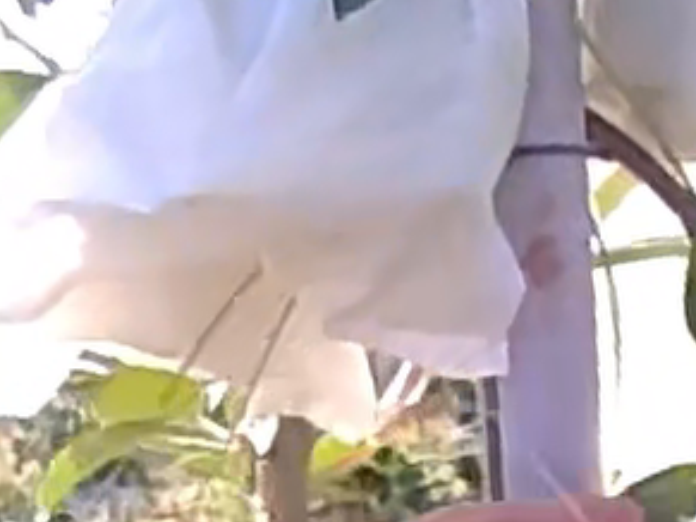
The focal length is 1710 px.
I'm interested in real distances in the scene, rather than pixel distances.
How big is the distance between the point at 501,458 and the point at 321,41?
0.123 m

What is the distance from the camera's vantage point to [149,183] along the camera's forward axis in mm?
351

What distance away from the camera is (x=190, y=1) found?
35.4 cm

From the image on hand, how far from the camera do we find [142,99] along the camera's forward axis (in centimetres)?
35.1

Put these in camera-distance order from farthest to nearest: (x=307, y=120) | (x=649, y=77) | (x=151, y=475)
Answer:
(x=151, y=475)
(x=649, y=77)
(x=307, y=120)

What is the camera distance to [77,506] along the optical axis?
0.561 m

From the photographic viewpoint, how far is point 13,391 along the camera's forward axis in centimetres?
49.2

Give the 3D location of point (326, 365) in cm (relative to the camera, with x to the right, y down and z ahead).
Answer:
(-0.6, 2.9, 47.8)

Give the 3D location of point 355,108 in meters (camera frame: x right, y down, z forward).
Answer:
(0.001, -0.031, 0.353)

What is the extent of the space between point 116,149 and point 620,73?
137 mm

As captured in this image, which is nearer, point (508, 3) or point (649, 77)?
point (508, 3)

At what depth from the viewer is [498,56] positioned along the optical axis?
36.7 centimetres

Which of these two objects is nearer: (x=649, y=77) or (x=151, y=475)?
(x=649, y=77)

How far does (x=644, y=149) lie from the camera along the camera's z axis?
42.9 cm

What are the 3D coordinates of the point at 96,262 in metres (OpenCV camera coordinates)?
(-0.057, 0.000, 0.387)

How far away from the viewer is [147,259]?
39.2 centimetres

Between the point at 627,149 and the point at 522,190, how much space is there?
4.0 centimetres

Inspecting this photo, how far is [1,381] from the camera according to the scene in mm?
490

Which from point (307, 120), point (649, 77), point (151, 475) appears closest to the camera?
point (307, 120)

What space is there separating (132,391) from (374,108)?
0.776ft

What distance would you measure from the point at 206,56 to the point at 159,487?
0.250 m

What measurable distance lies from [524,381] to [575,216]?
4.2 centimetres
